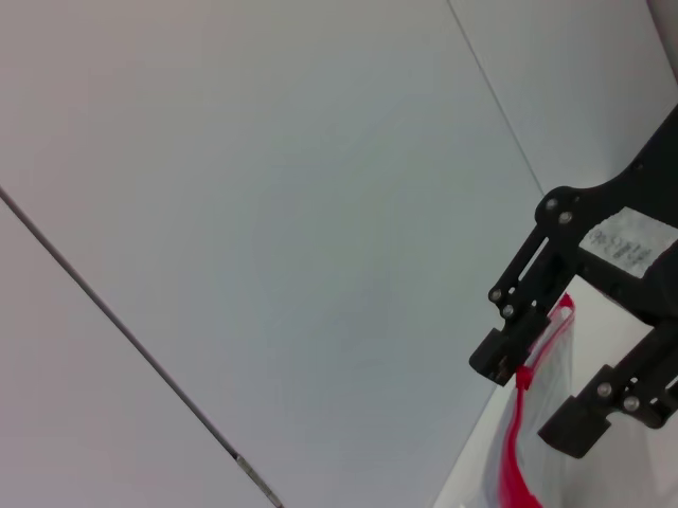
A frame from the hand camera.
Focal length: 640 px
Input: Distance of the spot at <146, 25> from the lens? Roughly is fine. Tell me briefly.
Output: The spot at <146, 25> sits 15 inches from the camera.
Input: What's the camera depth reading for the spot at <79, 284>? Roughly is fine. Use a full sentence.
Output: Judging by eye, the spot at <79, 284> is 13 inches from the camera.
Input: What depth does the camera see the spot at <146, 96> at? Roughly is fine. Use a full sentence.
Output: The image puts the spot at <146, 96> at a depth of 15 inches.
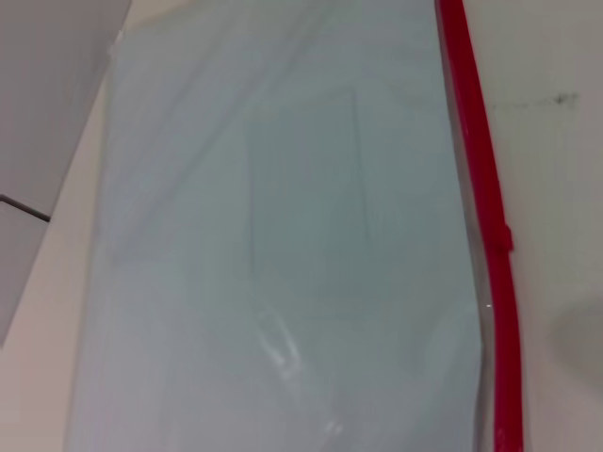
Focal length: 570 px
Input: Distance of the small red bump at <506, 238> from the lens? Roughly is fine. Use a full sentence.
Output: The small red bump at <506, 238> sits 9 inches from the camera.
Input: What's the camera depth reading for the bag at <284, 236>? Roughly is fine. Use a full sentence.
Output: Judging by eye, the bag at <284, 236> is 11 inches from the camera.
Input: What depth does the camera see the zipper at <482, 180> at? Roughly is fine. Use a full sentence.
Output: The image puts the zipper at <482, 180> at a depth of 9 inches.
